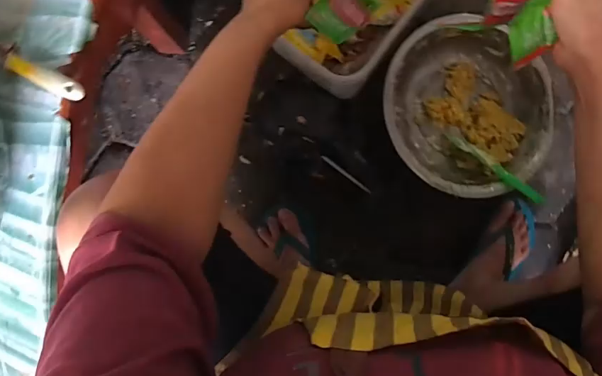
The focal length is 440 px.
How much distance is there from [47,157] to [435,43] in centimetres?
59.2

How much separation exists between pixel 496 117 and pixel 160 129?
1.808 ft

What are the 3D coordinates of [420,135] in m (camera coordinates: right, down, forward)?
(0.195, -0.083, 0.689)

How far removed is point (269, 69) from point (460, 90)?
0.320 metres

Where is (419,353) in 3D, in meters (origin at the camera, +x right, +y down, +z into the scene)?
(0.076, 0.115, 0.273)

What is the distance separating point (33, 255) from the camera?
1.312ft

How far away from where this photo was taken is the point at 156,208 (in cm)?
29.4

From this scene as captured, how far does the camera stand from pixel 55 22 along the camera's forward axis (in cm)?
40.1

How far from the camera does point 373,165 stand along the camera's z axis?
2.222 feet

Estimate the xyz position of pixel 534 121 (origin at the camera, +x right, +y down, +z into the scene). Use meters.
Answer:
(0.379, -0.096, 0.632)

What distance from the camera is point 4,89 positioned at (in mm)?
392

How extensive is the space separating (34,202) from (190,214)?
22.6 cm

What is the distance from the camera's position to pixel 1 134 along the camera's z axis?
1.177 feet

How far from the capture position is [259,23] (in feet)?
1.220

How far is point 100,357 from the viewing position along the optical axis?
19.1cm

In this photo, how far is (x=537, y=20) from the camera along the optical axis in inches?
12.55
